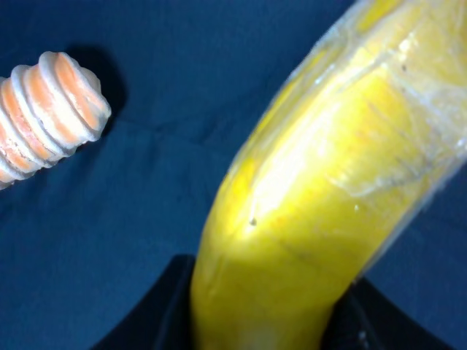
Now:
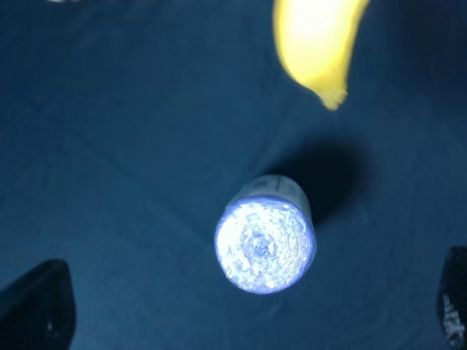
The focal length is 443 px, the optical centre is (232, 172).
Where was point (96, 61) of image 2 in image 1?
[10, 267]
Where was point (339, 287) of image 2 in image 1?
out of view
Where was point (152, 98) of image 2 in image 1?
[86, 295]
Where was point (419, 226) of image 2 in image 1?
out of view
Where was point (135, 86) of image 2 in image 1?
[63, 286]
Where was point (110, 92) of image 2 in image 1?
[35, 300]
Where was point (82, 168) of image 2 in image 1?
out of view
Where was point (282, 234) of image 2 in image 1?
out of view
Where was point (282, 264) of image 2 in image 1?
out of view
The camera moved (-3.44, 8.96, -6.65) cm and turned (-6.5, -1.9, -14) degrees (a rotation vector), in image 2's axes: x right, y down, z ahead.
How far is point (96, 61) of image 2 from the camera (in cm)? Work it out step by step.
Same point in image 1: (10, 267)
Lens distortion: small
Without the rotation = (10, 267) rotated by (6.5, 1.9, 14) degrees = (20, 162)
Disparity in y = 162 - 61 = 101 px
Pixels from centre = 162 - 172 = -10 px
Depth = (focal length * move down - pixels from centre * move ahead) / disparity = (443 * 8.96 - (-10) * (-6.65)) / 101 = (3969.28 - 66.5) / 101 = 3902.78 / 101 = 38.6 cm
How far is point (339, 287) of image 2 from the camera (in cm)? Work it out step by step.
Same point in image 1: out of view, so can't triangulate
Depth by eye: about 38.4 cm
